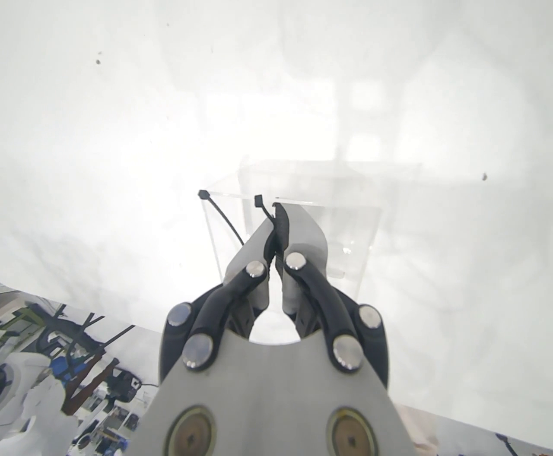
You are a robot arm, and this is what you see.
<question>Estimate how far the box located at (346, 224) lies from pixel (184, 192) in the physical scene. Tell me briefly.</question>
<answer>Pixel (184, 192) and the box located at (346, 224) sit about 13.2 cm from each other.</answer>
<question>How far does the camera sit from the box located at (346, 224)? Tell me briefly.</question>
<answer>The estimated depth of the box located at (346, 224) from the camera is 14.0 cm.</answer>
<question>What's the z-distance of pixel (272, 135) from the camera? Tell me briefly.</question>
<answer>From where the picture was taken, pixel (272, 135) is about 12.2 cm away.</answer>
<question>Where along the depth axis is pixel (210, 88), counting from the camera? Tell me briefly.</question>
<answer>In this image, the depth of pixel (210, 88) is roughly 11.8 cm.</answer>
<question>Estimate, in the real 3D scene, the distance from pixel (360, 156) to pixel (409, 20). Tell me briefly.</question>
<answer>Measured point to point, pixel (360, 156) and pixel (409, 20) are 5.9 cm apart.</answer>
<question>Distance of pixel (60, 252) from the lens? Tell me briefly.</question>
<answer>The distance between the lens and pixel (60, 252) is 27.8 cm.</answer>
